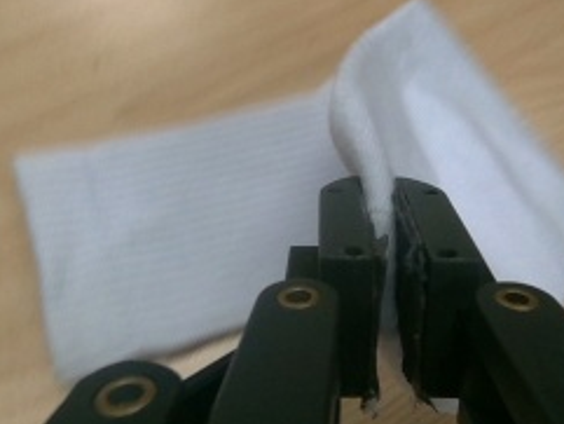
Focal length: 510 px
(1) Determine the additional camera distance of the light wooden table @ column 24, row 48 over point column 480, row 331. In mm, please. Roughly is fine.
Solution: 117mm
(2) How far into the scene is the small white ribbed-knit sock @ column 200, row 223, counting from the camera, in mm? Roughly is fine.
Solution: 162mm
(3) Which is at a greater distance from the camera, point column 417, row 261 or point column 94, row 97?
Solution: Point column 94, row 97
(4) Depth-wise, point column 291, row 160 or point column 424, row 216: which comes first?
Solution: Point column 424, row 216
(5) Find the real distance, not the image one, between the small white ribbed-knit sock @ column 200, row 223 and point column 424, row 216. In mm, please. Roughly is fine.
Solution: 84mm
(6) Compute the depth of point column 448, row 326 in camera coordinates. In mm, please. Roughly is fine.
Solution: 83mm
(7) Quick sanity check: point column 321, row 378 more than 100mm out from the camera? Yes or no?
Solution: No
(8) Give the 3D distance separating point column 321, row 378 and the light wooden table @ column 24, row 48. In mm, please. Roughly is fine.
Solution: 175mm
